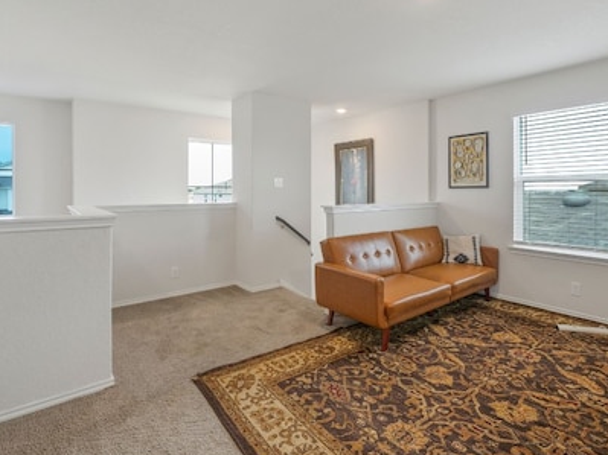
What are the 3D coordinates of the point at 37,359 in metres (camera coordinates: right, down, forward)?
(-1.54, 0.75, 2.32)

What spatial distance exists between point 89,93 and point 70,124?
0.81m

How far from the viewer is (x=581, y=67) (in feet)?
10.5

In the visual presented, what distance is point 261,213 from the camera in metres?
4.56

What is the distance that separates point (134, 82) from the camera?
4.09 m

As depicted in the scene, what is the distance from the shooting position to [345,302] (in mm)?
3217

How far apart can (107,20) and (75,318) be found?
2029mm

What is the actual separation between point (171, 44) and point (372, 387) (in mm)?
3032

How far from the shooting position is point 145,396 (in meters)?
2.43

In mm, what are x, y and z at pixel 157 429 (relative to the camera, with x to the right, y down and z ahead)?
(-766, 1065, 2115)

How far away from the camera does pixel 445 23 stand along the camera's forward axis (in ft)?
7.86

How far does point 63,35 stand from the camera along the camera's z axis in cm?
279

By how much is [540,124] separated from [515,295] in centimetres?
193

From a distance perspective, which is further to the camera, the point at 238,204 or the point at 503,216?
the point at 238,204

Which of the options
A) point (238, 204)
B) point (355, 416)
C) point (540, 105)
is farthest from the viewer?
point (238, 204)

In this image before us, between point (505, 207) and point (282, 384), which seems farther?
point (505, 207)

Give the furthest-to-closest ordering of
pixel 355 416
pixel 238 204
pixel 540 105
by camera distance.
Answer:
pixel 238 204 → pixel 540 105 → pixel 355 416

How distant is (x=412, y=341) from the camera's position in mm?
3101

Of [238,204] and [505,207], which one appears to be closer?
[505,207]

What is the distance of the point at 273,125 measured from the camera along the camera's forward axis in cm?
452

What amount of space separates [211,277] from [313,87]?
271 cm

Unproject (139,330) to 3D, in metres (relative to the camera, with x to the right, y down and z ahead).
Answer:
(-1.44, 0.89, 3.44)

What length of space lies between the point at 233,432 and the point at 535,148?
388 centimetres
